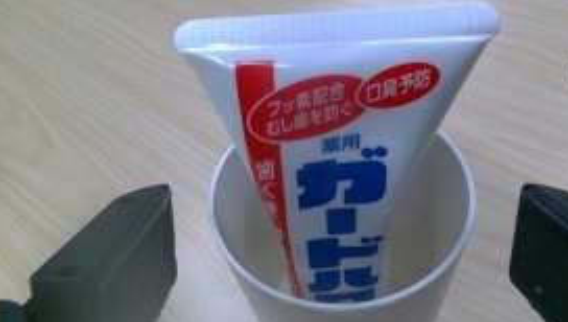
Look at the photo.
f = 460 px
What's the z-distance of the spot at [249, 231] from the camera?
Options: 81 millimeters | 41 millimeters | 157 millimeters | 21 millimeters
157 millimeters
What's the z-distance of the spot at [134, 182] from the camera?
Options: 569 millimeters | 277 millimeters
277 millimeters
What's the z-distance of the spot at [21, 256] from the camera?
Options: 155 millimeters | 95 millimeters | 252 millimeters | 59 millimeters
252 millimeters
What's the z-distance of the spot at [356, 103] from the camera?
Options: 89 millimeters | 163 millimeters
89 millimeters
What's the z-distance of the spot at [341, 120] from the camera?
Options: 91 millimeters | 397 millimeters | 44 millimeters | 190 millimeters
91 millimeters
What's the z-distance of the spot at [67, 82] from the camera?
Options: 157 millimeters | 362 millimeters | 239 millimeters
362 millimeters
